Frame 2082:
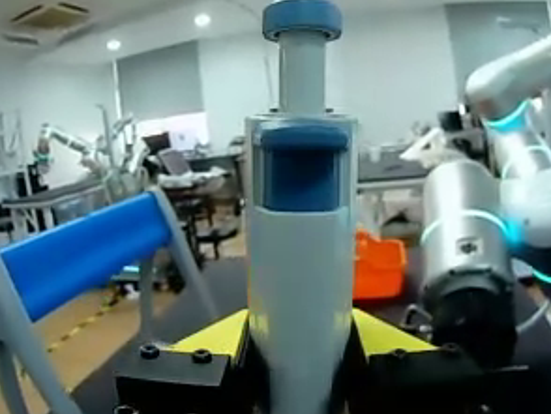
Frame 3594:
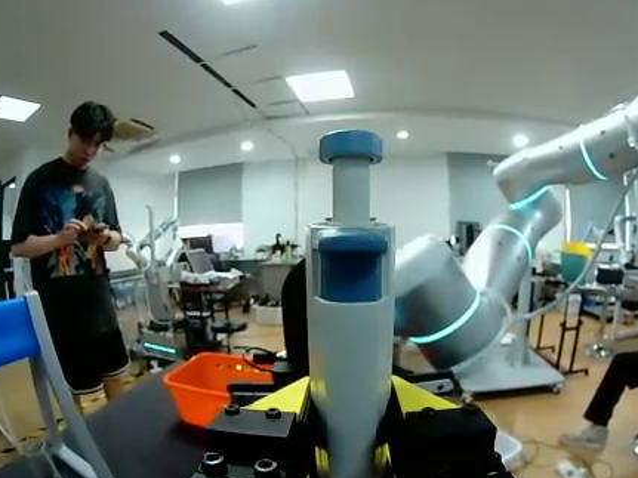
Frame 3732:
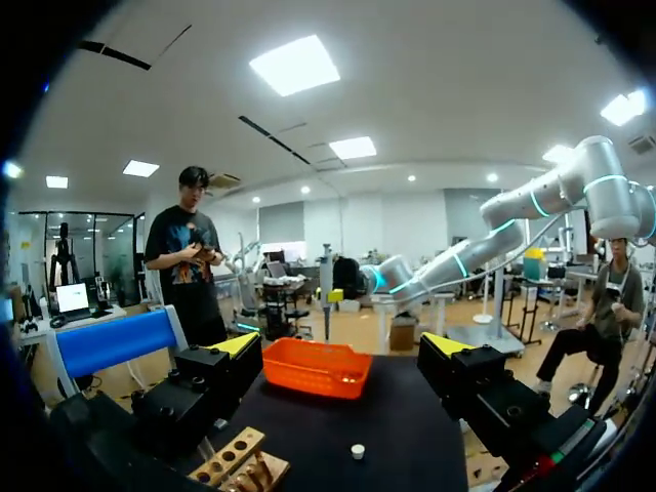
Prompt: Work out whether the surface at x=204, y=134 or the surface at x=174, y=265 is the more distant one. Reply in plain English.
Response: For the surface at x=204, y=134 versus the surface at x=174, y=265, the deeper object is the surface at x=204, y=134.

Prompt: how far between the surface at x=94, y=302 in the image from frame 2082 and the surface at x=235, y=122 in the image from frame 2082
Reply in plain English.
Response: A straight line from the surface at x=94, y=302 in the image from frame 2082 to the surface at x=235, y=122 in the image from frame 2082 would be 12.3 feet long.

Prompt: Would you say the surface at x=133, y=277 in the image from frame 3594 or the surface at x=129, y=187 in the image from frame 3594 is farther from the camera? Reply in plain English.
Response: From the camera's viewpoint, the farther of the surface at x=133, y=277 in the image from frame 3594 and the surface at x=129, y=187 in the image from frame 3594 is the surface at x=129, y=187 in the image from frame 3594.

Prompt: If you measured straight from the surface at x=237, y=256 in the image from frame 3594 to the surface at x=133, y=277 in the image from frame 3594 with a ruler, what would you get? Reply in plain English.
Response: The actual distance between the surface at x=237, y=256 in the image from frame 3594 and the surface at x=133, y=277 in the image from frame 3594 is close to 8.0 feet.

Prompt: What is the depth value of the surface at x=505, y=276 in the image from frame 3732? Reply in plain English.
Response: The distance between the lens and the surface at x=505, y=276 in the image from frame 3732 is 6.5 feet.

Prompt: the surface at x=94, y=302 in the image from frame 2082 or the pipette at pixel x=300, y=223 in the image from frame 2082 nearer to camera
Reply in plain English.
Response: In the depth comparison of the surface at x=94, y=302 in the image from frame 2082 and the pipette at pixel x=300, y=223 in the image from frame 2082, the closer one is the pipette at pixel x=300, y=223 in the image from frame 2082.

